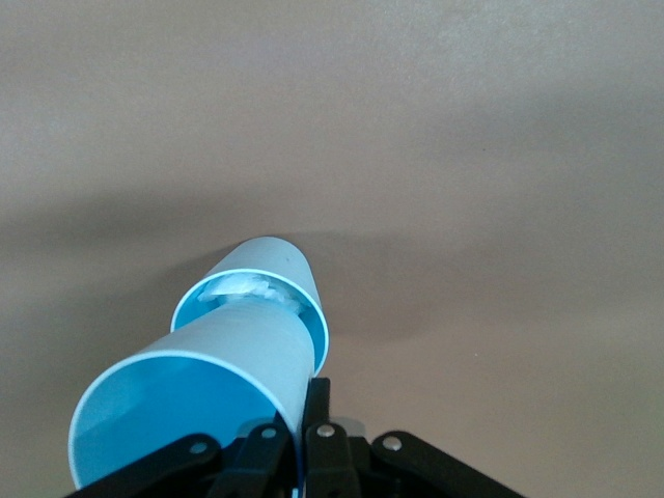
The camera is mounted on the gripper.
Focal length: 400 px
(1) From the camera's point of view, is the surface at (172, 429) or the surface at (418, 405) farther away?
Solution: The surface at (418, 405)
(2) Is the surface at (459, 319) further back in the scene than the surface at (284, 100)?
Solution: Yes
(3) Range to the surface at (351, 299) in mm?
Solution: Around 277 mm
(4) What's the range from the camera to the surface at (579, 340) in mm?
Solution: Around 294 mm
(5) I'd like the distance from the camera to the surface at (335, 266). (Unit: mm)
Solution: Around 268 mm
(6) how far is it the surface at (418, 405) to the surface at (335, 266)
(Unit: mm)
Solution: Around 132 mm
